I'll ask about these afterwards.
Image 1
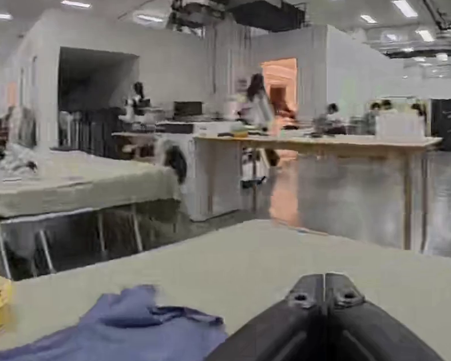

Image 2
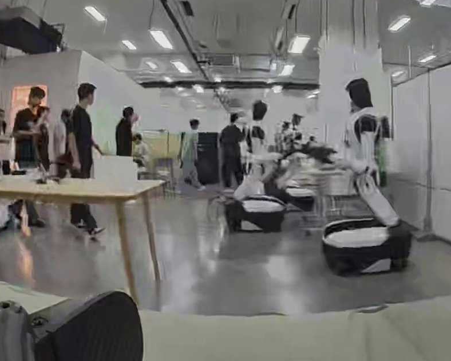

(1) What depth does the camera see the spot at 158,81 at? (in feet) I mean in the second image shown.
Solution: Approximately 28.2 feet.
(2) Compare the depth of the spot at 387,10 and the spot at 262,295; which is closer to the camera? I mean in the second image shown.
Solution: The spot at 262,295.
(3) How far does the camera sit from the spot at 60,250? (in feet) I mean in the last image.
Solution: Approximately 10.7 feet.
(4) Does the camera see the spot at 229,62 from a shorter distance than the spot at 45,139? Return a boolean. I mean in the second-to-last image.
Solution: False
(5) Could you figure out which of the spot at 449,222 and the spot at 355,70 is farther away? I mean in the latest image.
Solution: The spot at 355,70.
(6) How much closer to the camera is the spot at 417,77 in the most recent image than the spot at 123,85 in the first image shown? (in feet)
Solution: 14.3 feet.
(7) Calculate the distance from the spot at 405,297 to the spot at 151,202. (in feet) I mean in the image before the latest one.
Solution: Approximately 5.8 feet.
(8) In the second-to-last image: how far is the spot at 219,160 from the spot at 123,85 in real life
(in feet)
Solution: Approximately 17.9 feet.
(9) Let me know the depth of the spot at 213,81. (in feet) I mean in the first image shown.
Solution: Approximately 27.0 feet.
